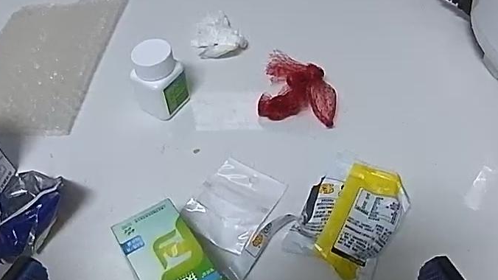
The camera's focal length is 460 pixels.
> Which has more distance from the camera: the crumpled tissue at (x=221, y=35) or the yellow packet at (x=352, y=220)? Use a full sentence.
Comparing the crumpled tissue at (x=221, y=35) and the yellow packet at (x=352, y=220), the more distant object is the crumpled tissue.
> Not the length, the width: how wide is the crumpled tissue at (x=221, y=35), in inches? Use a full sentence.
A grasp on the crumpled tissue at (x=221, y=35) requires a jaw opening of about 2 in.
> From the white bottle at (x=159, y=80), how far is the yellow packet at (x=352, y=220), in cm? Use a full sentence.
The white bottle at (x=159, y=80) and the yellow packet at (x=352, y=220) sit about 20 cm from each other.
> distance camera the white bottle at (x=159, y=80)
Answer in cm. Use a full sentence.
The distance between the lens and the white bottle at (x=159, y=80) is 40 cm.
